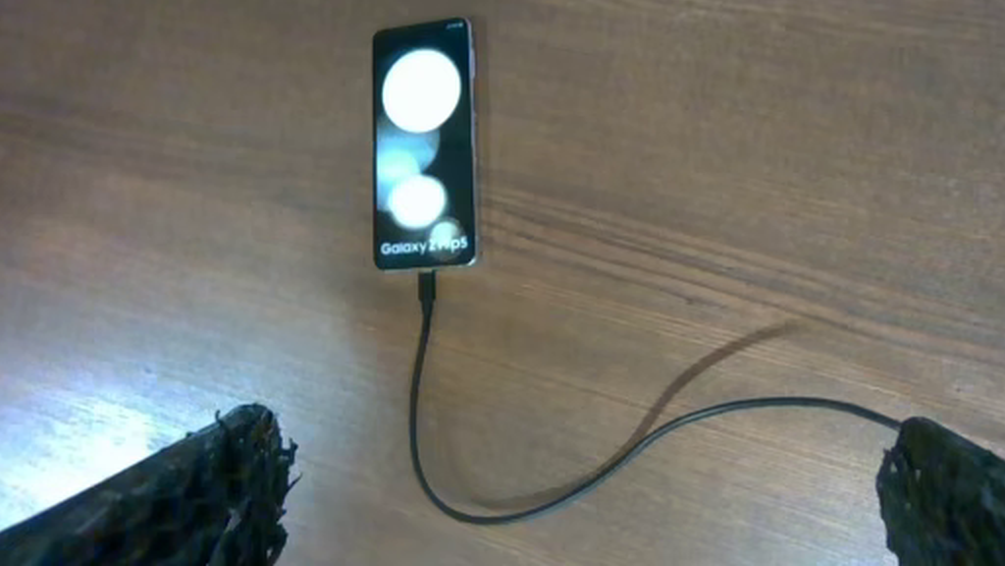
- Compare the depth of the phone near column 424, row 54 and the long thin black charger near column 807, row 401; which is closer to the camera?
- The long thin black charger
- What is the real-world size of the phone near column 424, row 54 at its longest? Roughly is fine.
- 6 inches
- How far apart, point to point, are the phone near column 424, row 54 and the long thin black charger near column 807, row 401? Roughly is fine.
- 13 inches
